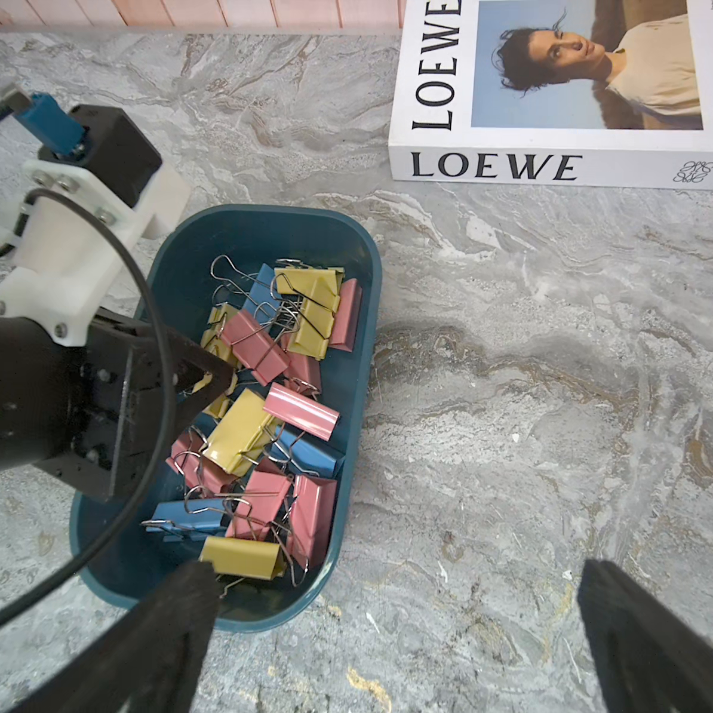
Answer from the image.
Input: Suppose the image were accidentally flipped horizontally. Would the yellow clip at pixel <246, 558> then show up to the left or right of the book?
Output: right
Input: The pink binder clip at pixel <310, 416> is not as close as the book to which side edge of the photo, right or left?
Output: right
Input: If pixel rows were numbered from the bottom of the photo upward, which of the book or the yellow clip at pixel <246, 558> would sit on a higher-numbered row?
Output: the book
